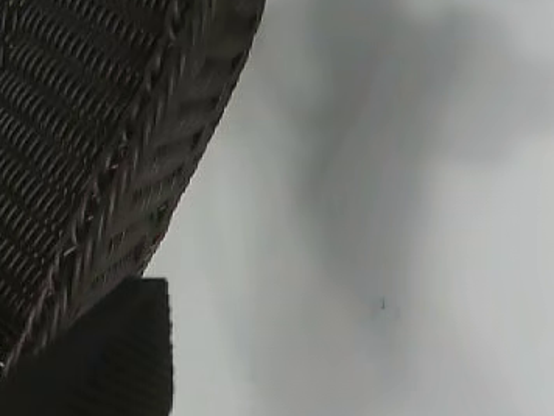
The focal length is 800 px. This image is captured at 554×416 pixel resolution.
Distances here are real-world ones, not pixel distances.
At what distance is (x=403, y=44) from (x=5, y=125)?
205 millimetres

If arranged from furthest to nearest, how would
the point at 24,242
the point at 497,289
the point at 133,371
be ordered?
1. the point at 24,242
2. the point at 497,289
3. the point at 133,371

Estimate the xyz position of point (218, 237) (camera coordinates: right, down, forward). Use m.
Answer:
(-0.026, 0.013, 0.362)

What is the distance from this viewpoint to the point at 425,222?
0.318m

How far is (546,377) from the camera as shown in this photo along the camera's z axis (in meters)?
0.299

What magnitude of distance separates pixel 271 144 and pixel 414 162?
6.6 cm

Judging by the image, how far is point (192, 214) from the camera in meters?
0.368

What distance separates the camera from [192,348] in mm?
370

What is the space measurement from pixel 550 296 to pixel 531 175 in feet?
0.151

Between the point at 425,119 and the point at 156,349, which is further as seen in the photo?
the point at 425,119

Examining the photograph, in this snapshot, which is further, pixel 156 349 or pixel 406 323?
pixel 406 323

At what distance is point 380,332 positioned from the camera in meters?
0.329

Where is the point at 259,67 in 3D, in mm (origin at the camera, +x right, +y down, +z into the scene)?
(-8, -62, 350)

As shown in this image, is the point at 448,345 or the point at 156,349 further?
the point at 448,345

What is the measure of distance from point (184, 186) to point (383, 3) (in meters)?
0.117

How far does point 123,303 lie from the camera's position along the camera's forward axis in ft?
0.367

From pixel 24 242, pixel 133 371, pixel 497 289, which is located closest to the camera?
pixel 133 371

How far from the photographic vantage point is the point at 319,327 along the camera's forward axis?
0.341m

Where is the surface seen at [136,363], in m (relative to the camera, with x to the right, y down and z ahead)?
(-0.018, 0.020, 0.112)

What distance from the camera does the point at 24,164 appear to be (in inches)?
16.09

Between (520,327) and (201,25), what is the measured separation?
0.164m

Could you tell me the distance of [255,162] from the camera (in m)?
0.352

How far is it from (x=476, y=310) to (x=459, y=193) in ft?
0.149
